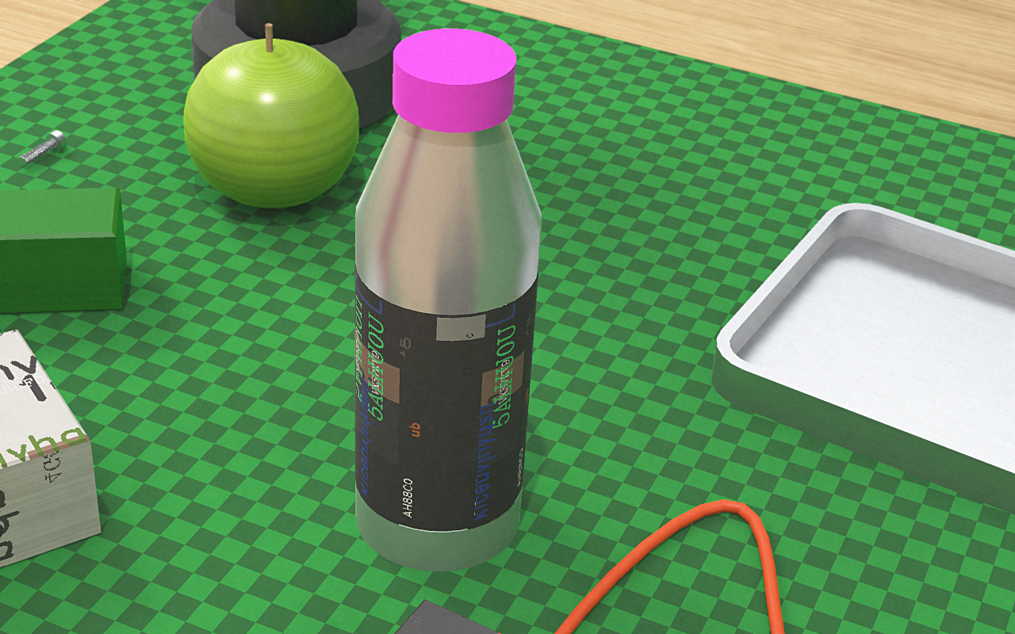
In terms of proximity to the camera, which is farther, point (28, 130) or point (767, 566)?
point (28, 130)

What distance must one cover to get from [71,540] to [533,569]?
13.1 centimetres

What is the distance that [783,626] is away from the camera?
0.471m

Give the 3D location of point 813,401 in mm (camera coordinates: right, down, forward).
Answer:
(96, 26, 538)

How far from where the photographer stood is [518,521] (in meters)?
0.500

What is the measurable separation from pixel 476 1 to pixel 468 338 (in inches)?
77.47

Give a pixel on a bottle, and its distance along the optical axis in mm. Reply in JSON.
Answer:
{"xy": [445, 310], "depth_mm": 434}

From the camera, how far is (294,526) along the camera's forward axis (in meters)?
0.498

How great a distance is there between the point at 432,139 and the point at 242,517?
143 mm

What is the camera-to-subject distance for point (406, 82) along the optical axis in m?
0.413

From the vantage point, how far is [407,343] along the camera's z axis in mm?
442

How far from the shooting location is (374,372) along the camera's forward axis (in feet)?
1.493

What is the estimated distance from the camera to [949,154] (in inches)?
27.50

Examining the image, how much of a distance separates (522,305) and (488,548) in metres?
0.081

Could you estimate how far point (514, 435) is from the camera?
0.471 metres

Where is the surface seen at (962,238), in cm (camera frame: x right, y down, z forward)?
(16.4, -2.8, 61.8)

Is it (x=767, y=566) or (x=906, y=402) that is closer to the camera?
(x=767, y=566)

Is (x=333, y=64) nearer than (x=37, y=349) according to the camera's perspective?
No
